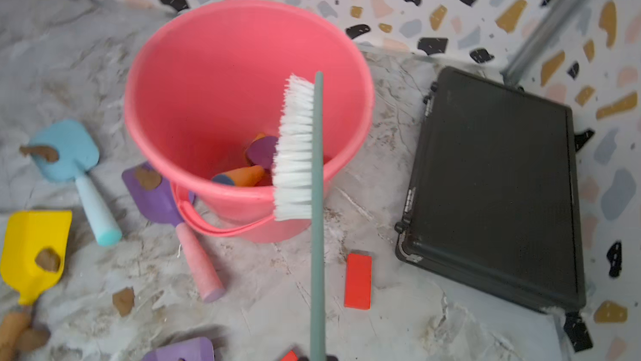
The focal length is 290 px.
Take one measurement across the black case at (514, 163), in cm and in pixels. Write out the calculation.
Physical span ≈ 29.4 cm
Edges: (483, 292), (532, 94)
Apparent span = sqrt((532 - 483)^2 + (292 - 94)^2) = 204 px
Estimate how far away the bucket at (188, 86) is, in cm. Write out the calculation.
Physical span ≈ 22.8 cm
Edges: (178, 208), (308, 11)
Apparent span = sqrt((308 - 178)^2 + (208 - 11)^2) = 236 px
Depth = focal length * physical span / apparent span = 290 * 22.8 / 236 = 28.0 cm
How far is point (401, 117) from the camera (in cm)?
48.2
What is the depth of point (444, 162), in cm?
37.4
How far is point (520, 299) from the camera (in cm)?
34.8
